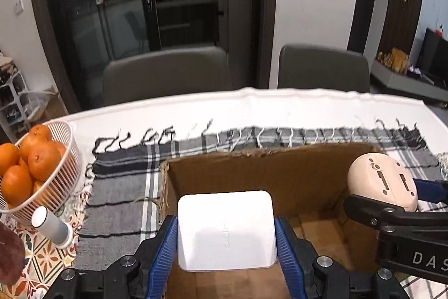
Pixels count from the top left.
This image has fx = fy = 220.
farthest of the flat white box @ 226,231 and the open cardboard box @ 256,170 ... The open cardboard box.
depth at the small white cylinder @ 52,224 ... 24.1 cm.
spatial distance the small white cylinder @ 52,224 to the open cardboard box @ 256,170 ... 31.0 cm.
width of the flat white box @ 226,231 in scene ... 5.2 cm.
